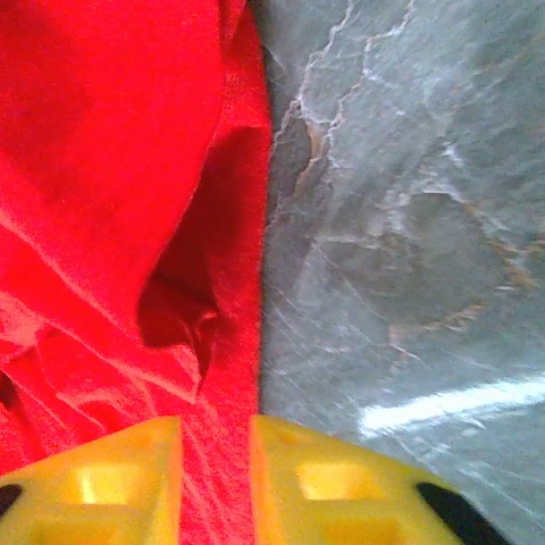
Per the end effector's camera, does it need to go up or down to point at the red sleeve at (51, 170)?
1: up 2: down
1: up
How far laterally do the gripper fingers have to travel to be aligned with the red sleeve at (51, 170)?
1: 4cm to the right 2: 4cm to the left
2: 4cm to the left
how far in front of the tool tip is the red sleeve at (51, 170), along the approach
1: 11cm 2: 22cm 3: 5cm 4: 45cm
3: 5cm
